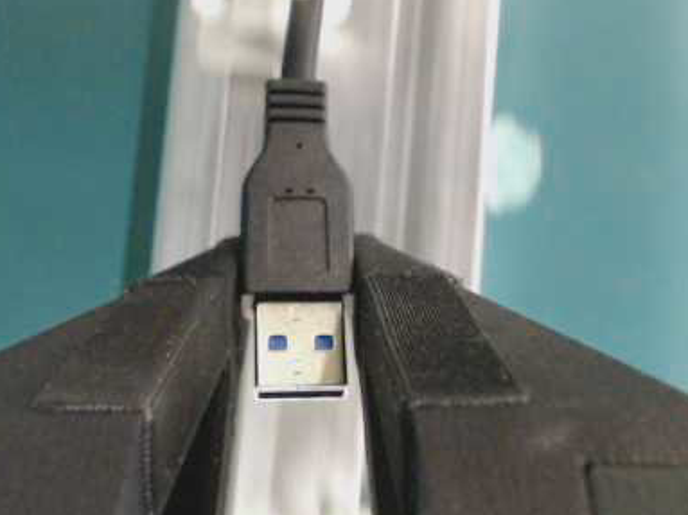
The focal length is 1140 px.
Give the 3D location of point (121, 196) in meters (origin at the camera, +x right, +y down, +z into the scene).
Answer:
(-0.046, -0.013, 0.234)

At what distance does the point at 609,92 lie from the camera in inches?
9.38

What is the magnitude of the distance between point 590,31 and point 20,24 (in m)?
0.120

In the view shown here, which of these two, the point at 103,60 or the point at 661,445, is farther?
the point at 103,60

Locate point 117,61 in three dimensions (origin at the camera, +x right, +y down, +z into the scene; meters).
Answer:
(-0.047, -0.041, 0.237)

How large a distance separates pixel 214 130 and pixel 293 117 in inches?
2.09

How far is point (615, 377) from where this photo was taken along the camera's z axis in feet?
0.310

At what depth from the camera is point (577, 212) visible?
236mm

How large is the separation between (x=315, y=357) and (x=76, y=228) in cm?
9.5

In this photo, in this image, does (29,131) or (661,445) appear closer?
(661,445)

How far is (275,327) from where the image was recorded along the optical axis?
6.10 inches

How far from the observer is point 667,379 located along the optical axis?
233 mm

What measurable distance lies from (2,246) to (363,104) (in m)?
0.080

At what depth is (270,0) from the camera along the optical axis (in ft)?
0.704

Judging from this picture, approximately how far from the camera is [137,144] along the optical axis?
0.772ft

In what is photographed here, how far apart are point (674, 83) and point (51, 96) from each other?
5.13 inches

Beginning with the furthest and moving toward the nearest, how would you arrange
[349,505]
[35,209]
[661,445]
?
[35,209] > [349,505] > [661,445]

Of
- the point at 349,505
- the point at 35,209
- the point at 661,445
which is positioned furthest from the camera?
the point at 35,209

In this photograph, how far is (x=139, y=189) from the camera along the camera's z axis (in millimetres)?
234

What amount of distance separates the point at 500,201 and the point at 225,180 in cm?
5.9

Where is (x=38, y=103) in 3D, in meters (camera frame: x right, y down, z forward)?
(-0.063, -0.032, 0.236)

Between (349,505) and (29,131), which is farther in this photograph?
(29,131)

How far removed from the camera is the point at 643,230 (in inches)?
9.27
